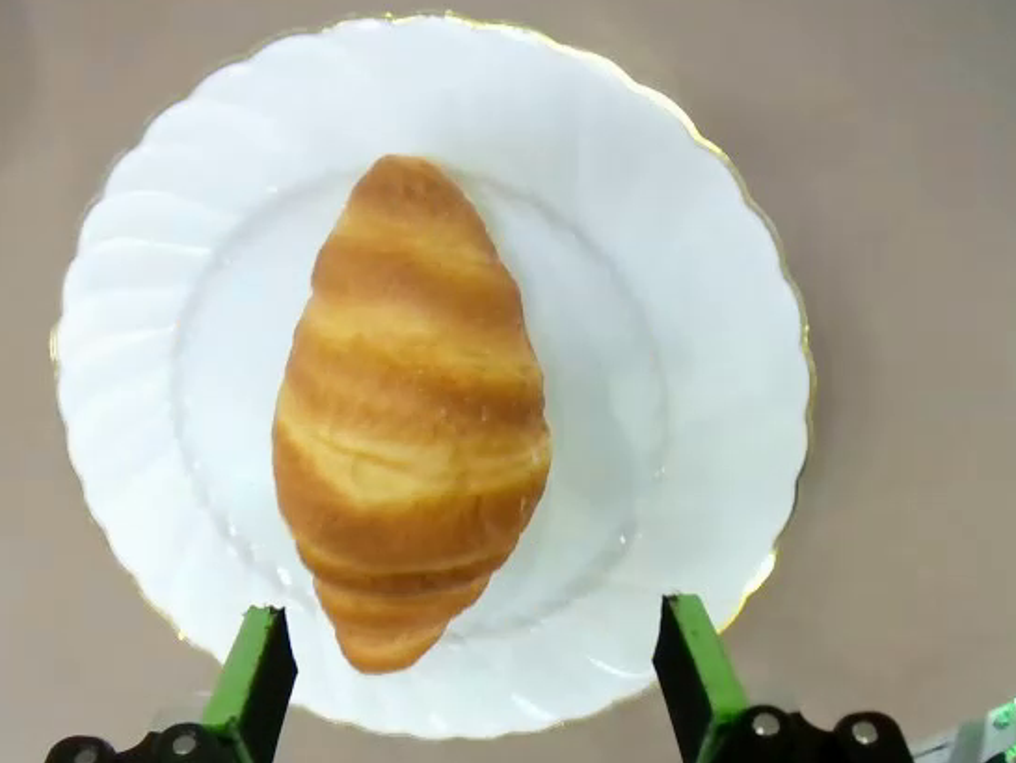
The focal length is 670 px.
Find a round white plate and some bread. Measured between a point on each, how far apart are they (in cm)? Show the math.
Round white plate: at (667, 322), depth ≈ 16.0 cm
Bread: at (410, 430), depth ≈ 14.4 cm
Difference across the image ≈ 6.8 cm
Depth difference = 16.0 - 14.4 = 1.6 cm
Distance = √(difference across the image² + depth difference²) = √(6.8² + 1.6²) = 7.0 cm
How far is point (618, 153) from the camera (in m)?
0.14
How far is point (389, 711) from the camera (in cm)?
22.3
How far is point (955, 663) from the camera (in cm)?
19.8
